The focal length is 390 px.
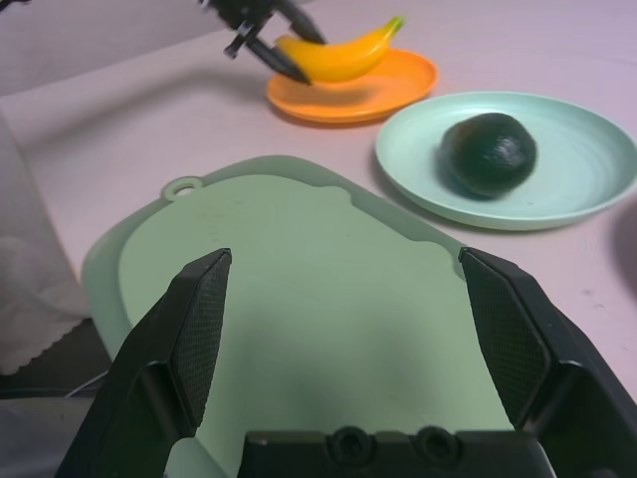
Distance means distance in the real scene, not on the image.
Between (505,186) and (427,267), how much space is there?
0.082m

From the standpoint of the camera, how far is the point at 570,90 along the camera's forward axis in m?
0.397

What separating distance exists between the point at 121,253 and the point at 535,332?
29.4 cm

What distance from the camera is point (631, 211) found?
10.51 inches

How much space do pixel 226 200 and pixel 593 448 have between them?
0.305 meters

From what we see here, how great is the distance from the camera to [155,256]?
0.979 feet

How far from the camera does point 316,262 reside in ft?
0.907

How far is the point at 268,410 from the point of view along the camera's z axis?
0.208 m

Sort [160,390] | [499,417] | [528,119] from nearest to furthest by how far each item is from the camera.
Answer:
[160,390], [499,417], [528,119]

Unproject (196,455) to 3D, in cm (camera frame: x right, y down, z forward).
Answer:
(-5.9, 11.0, 19.7)

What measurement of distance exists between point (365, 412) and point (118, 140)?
0.396 metres

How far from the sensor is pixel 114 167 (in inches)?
15.57

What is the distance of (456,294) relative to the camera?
24.0cm

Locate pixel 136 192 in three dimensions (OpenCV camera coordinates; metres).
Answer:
(-0.163, -0.042, 0.360)

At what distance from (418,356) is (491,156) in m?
0.145

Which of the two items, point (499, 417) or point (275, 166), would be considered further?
point (275, 166)

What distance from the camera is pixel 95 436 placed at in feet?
0.213

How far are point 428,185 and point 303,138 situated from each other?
149mm

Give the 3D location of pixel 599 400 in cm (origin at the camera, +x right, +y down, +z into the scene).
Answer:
(5.1, 2.9, 6.9)

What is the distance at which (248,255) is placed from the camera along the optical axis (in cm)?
29.0

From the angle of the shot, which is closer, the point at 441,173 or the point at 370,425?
the point at 370,425

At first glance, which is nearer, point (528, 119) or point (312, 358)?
point (312, 358)

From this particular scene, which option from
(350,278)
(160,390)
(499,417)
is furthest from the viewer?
(350,278)
